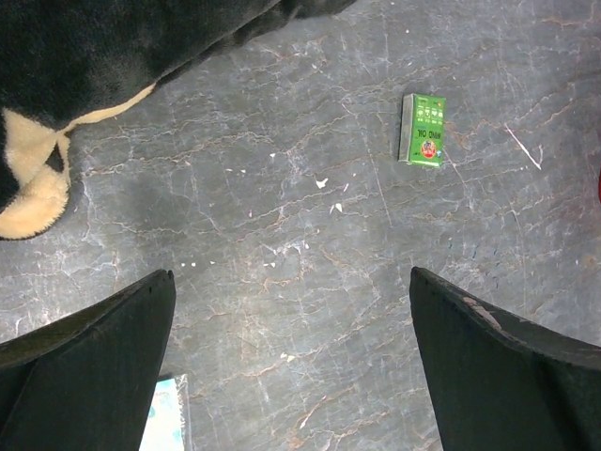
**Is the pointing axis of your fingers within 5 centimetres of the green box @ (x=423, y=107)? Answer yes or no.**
No.

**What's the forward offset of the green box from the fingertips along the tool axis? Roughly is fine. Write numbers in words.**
Twenty-one centimetres.

